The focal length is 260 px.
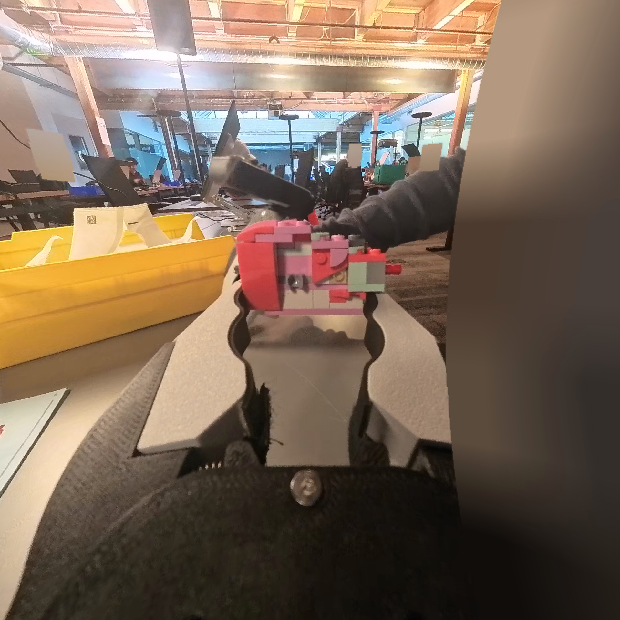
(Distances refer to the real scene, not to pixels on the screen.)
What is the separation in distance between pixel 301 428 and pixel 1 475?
0.649 feet

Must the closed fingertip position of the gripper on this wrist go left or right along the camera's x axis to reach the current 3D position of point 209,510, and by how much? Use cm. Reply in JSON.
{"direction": "left", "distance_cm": 1.8}

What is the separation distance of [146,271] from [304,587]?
33.8cm

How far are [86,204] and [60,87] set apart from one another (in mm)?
4901

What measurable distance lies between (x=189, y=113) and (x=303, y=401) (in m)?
2.36

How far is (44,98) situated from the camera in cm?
470.4

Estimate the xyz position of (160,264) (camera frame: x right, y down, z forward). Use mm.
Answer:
(-178, -54, 310)

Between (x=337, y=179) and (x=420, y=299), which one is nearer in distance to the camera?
(x=420, y=299)

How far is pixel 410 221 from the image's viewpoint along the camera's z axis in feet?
1.20

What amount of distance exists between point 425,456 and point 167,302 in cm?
35.0

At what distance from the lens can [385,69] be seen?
4982 millimetres

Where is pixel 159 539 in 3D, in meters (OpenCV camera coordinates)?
(-0.025, 0.038, 0.043)

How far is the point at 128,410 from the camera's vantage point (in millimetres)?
68

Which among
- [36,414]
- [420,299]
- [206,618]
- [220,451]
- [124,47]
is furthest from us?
[124,47]

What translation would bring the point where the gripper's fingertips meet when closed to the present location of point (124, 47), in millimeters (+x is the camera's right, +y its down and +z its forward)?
(-2857, -4031, 3854)

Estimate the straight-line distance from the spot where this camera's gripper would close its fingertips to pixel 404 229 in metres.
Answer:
0.28

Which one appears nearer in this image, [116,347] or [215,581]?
[215,581]

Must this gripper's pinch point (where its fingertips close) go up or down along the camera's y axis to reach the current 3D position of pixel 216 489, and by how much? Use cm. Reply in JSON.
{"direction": "down", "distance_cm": 4.9}

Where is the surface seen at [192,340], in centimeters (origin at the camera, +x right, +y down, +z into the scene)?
(-4.1, 1.1, 9.2)

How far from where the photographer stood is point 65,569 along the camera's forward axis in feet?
0.14

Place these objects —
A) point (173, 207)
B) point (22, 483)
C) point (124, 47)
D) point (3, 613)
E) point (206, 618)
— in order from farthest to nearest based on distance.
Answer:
point (124, 47)
point (173, 207)
point (22, 483)
point (3, 613)
point (206, 618)

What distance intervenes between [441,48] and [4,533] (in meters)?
6.90

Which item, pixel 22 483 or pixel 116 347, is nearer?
pixel 22 483

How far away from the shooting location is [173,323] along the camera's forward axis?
0.35m

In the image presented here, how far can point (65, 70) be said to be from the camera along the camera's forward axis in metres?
4.93

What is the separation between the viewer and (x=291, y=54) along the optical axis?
14.545 feet

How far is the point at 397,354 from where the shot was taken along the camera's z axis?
8.7 cm
